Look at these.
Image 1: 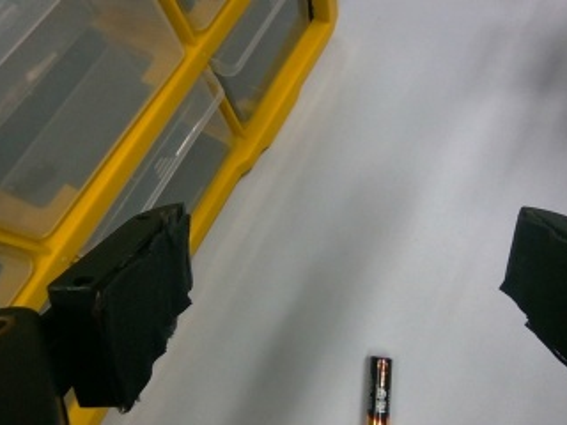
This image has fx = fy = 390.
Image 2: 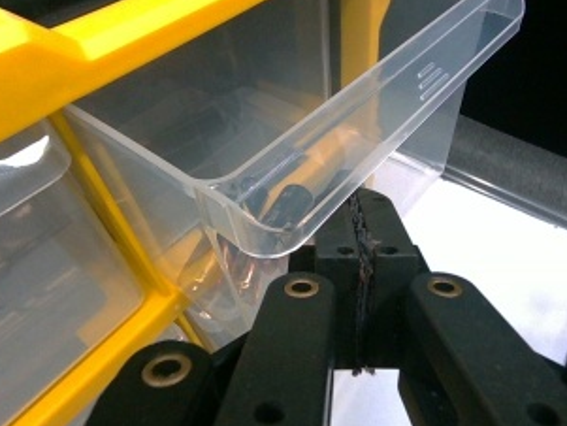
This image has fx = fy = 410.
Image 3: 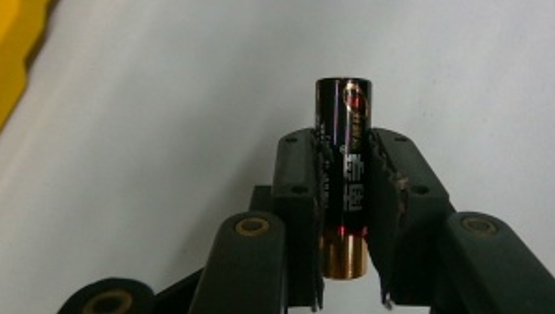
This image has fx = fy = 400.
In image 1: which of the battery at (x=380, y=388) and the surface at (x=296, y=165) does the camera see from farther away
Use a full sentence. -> Looking at the battery at (x=380, y=388) and the surface at (x=296, y=165), the one further back is the surface at (x=296, y=165).
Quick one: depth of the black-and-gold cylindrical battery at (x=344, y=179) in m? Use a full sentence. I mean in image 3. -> The camera sees the black-and-gold cylindrical battery at (x=344, y=179) at a depth of 0.09 metres.
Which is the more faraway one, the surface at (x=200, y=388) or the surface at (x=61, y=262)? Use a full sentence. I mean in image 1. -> Ranking the surface at (x=200, y=388) and the surface at (x=61, y=262) by depth, the farther comes out as the surface at (x=200, y=388).
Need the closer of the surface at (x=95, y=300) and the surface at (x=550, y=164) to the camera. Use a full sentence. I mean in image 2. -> Of the surface at (x=550, y=164) and the surface at (x=95, y=300), the one nearer the lens is the surface at (x=95, y=300).
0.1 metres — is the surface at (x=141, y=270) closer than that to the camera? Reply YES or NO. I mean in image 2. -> NO
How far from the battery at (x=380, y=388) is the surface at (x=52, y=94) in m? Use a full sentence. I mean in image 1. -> A string stretched from the surface at (x=52, y=94) to the battery at (x=380, y=388) would measure 0.23 metres.
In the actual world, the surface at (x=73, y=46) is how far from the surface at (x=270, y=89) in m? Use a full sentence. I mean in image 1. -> In the real scene, the surface at (x=73, y=46) and the surface at (x=270, y=89) are separated by 0.17 metres, point to point.
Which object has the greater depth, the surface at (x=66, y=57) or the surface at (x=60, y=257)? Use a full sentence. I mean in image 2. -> Of the surface at (x=66, y=57) and the surface at (x=60, y=257), the one sitting further away is the surface at (x=60, y=257).
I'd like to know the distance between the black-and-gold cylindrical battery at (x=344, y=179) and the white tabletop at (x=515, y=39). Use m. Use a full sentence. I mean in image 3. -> The segment joining the black-and-gold cylindrical battery at (x=344, y=179) and the white tabletop at (x=515, y=39) has a length of 0.11 metres.
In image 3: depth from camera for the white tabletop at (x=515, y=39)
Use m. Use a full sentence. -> Looking through the camera, the white tabletop at (x=515, y=39) is about 0.15 metres away.
